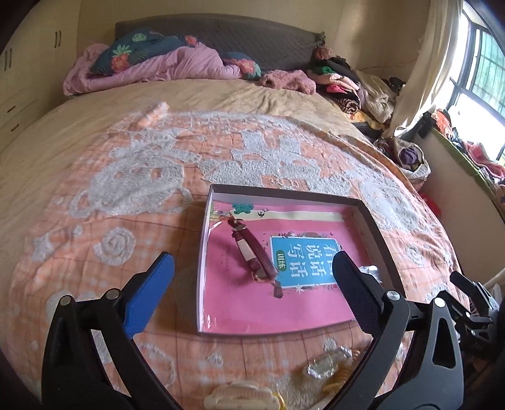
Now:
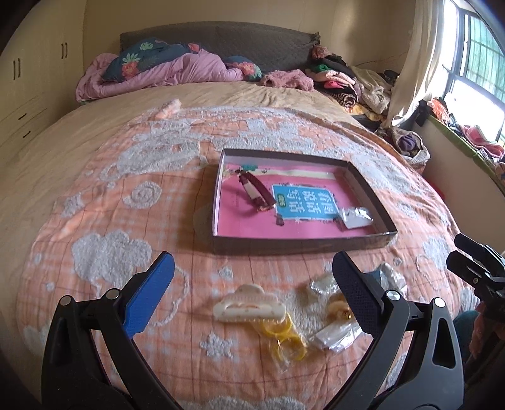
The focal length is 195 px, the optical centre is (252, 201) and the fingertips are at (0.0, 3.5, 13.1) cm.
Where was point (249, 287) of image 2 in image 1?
[242, 387]
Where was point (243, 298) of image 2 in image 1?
[235, 393]
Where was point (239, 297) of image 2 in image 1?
[231, 393]
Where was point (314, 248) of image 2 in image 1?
[315, 330]
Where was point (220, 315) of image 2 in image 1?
[210, 407]
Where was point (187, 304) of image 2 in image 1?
[176, 390]
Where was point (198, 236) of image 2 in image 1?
[180, 312]
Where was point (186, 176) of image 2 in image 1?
[164, 223]
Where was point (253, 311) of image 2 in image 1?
[246, 407]
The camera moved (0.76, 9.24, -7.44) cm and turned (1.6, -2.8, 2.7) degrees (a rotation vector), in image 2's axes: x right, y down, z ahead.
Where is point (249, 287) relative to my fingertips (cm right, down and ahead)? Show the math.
In image 1: (242, 387)
Lens distortion: too large to triangulate
Depth ≈ 19.3 cm
Right of the camera ≈ -0.3 cm
Down from the camera ≈ 9.2 cm
Offset = (right, down, depth) − fingertips = (-0.3, 9.2, 19.3) − (0.0, 3.5, 13.1) = (-0.3, 5.7, 6.2) cm
Is that point where the fingertips would close? no
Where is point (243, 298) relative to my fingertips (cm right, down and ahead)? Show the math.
In image 1: (235, 393)
Lens distortion: too large to triangulate
Depth ≈ 19.1 cm
Right of the camera ≈ -0.9 cm
Down from the camera ≈ 10.5 cm
Offset = (right, down, depth) − fingertips = (-0.9, 10.5, 19.1) − (0.0, 3.5, 13.1) = (-0.9, 7.0, 6.0) cm
Is that point where the fingertips would close? no
